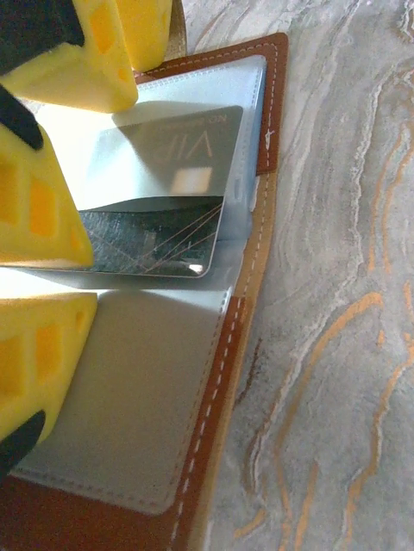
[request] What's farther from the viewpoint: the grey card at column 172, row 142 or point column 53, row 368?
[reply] The grey card at column 172, row 142.
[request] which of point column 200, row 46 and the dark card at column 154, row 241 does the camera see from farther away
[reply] Point column 200, row 46.
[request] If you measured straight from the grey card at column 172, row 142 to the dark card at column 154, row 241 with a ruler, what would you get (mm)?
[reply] Approx. 33 millimeters.
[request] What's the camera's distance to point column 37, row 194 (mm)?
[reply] Approx. 71 millimeters.
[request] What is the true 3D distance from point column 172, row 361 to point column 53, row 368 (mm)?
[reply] Approx. 25 millimeters.
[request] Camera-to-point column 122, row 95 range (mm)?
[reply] Approx. 109 millimeters.
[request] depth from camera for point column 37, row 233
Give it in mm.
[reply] Approx. 65 millimeters.
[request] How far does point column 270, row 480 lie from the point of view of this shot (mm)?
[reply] Approx. 72 millimeters.
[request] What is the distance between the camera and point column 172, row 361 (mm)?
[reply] Approx. 76 millimeters.
